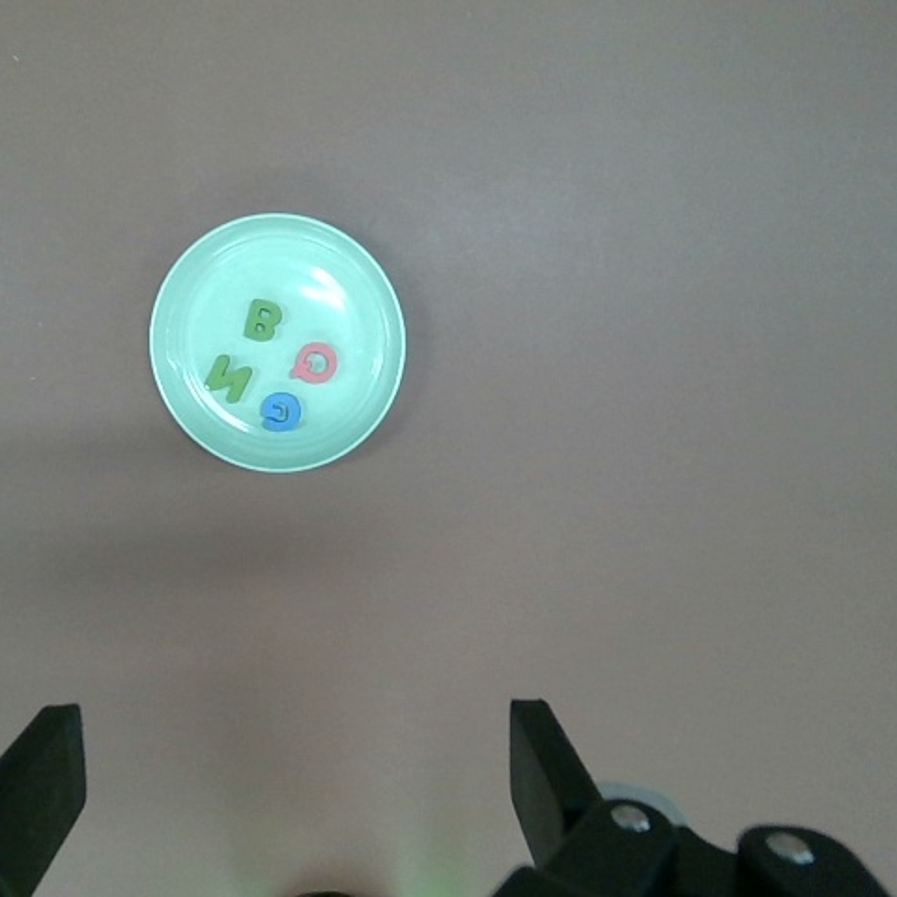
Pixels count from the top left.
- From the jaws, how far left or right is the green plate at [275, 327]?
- left: 4.0 cm
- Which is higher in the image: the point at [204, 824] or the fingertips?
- the fingertips
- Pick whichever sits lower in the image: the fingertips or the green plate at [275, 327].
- the fingertips
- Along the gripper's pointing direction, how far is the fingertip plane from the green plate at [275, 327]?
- roughly 43.0 cm
